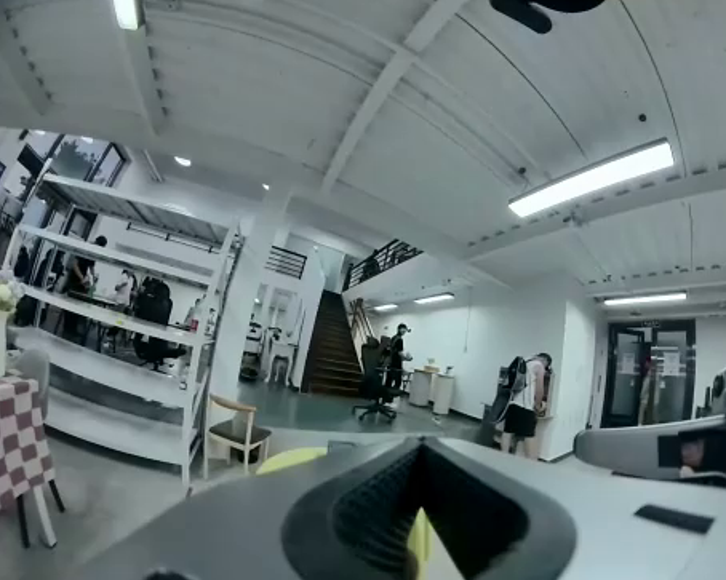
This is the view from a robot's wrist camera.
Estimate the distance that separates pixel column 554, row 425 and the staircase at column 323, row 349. 12.4 ft
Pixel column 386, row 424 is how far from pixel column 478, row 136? 10.1 ft
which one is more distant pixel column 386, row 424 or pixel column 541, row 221 pixel column 386, row 424
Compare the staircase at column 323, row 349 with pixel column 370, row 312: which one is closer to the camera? the staircase at column 323, row 349
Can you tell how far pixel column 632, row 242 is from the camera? 5.2 ft
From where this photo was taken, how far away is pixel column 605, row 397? 9.5 ft
